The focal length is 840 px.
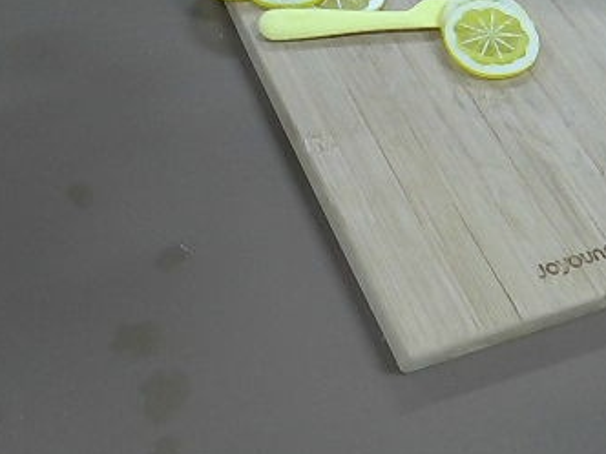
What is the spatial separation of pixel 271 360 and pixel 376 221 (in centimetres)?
9.5

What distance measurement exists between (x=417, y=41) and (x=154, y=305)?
9.36 inches

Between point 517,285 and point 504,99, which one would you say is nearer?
point 517,285

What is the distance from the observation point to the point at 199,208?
0.474 metres

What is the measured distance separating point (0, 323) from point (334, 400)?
17.3 centimetres

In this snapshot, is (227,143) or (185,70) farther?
(185,70)

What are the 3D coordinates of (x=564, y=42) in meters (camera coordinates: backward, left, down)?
(-0.541, -0.165, -0.116)

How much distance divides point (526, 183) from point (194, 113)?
0.200 m

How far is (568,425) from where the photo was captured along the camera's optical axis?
40.2 cm

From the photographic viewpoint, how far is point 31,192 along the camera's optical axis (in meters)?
0.477

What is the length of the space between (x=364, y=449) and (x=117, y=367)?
12.7 cm

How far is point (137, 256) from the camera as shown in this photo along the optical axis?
17.84 inches

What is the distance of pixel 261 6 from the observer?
546mm

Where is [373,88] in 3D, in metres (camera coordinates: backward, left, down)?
(-0.512, -0.042, -0.082)

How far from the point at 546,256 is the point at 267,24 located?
0.728ft

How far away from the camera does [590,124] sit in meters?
0.499

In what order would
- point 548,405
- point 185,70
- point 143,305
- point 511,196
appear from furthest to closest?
point 185,70 > point 511,196 > point 143,305 > point 548,405

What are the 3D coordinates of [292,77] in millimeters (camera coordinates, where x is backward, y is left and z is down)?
(-515, 6, -89)

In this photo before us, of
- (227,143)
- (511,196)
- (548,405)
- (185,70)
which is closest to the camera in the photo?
(548,405)

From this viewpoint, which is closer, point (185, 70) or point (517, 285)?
point (517, 285)

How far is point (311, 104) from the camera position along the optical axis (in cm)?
50.2

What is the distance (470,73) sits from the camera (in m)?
0.521

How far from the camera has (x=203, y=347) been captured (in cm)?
42.1
